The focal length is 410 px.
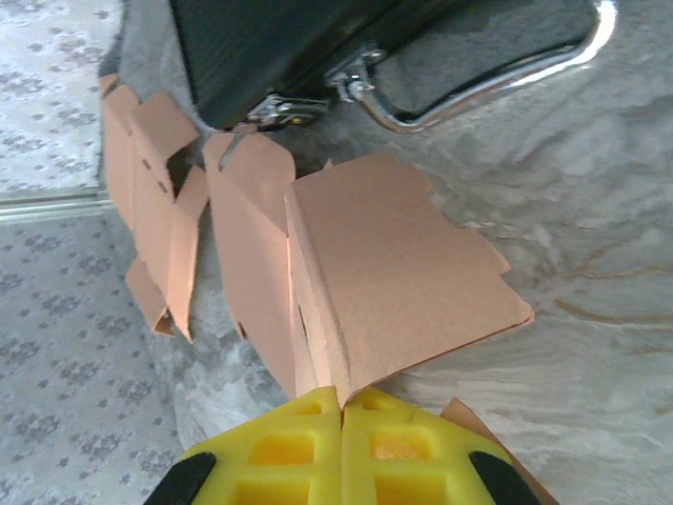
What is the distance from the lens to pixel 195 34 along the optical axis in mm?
218

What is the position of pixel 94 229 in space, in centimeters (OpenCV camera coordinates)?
(-44.4, -4.2, 74.3)

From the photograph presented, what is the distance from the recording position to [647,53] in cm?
13.1

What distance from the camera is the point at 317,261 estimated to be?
11.5cm

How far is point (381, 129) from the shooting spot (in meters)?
0.22

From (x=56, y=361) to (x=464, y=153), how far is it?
686 mm

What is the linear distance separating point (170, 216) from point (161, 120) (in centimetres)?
9.2

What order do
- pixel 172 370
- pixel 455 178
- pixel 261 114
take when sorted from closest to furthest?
pixel 455 178 < pixel 261 114 < pixel 172 370

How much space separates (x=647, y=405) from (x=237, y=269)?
0.864 ft

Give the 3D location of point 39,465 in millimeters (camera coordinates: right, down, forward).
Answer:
(-407, 290, 555)

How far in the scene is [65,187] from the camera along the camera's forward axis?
71.2 cm

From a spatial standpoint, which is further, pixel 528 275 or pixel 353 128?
pixel 353 128

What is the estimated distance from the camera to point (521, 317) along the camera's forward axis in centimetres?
8.9

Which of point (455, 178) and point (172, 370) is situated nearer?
point (455, 178)

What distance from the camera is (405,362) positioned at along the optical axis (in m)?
0.09

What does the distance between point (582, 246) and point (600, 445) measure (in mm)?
82

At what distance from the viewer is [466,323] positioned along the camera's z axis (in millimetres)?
90
